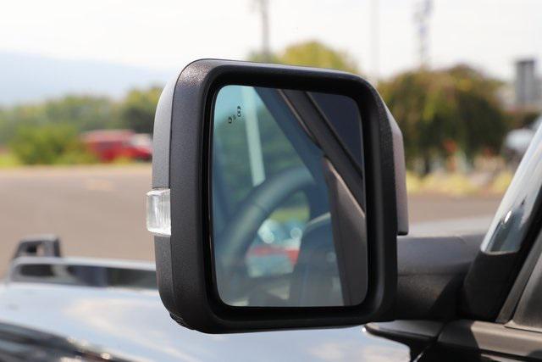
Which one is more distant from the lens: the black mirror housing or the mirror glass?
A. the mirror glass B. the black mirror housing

A.

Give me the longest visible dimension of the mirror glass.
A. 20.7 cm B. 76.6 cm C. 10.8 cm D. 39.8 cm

A.

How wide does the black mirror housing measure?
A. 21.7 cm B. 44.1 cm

A.

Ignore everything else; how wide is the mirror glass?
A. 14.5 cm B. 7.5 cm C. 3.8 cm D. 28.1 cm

A.

